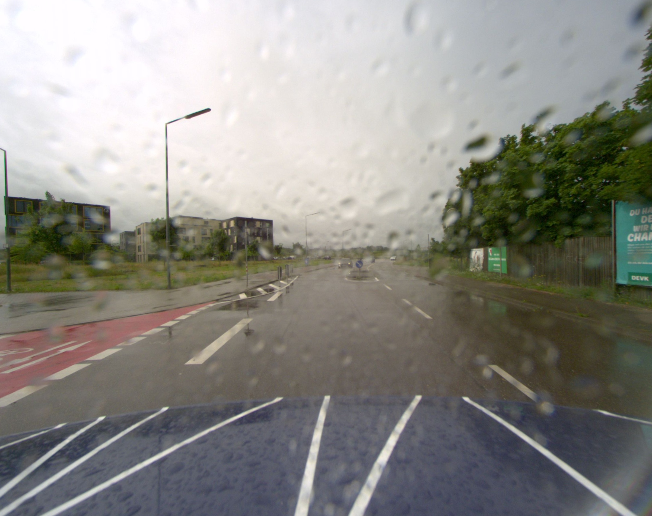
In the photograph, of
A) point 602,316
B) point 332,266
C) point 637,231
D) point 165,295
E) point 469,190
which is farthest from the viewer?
point 332,266

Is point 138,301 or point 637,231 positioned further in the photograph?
point 138,301

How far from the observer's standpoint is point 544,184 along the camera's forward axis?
445 inches

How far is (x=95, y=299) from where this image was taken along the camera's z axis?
1154cm

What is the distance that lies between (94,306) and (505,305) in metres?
14.5

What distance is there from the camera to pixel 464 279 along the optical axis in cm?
1697

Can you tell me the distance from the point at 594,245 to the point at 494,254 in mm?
7680

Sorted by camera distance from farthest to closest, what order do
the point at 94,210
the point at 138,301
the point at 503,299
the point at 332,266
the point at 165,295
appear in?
the point at 94,210 → the point at 332,266 → the point at 165,295 → the point at 138,301 → the point at 503,299

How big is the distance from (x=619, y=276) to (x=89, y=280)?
2968cm

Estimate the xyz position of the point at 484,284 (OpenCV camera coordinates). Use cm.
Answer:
(841, 140, 1427)

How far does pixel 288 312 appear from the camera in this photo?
8.23 m

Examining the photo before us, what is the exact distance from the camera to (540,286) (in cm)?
1176

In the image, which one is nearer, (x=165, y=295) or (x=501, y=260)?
(x=165, y=295)

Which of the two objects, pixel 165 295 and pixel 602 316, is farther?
pixel 165 295

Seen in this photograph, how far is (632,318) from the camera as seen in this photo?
6.46m

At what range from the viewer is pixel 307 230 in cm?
4466

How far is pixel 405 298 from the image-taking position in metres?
10.3

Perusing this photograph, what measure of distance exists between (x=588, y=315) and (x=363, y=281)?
12.1 meters

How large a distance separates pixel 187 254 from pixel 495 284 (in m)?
67.8

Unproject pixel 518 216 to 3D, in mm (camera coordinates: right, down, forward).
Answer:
(8684, -1872, 12131)

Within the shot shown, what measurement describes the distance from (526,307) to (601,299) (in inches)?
94.2

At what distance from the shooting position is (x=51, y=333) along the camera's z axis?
22.0 ft

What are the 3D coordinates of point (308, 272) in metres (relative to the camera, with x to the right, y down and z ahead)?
(-1.86, 1.55, 28.77)
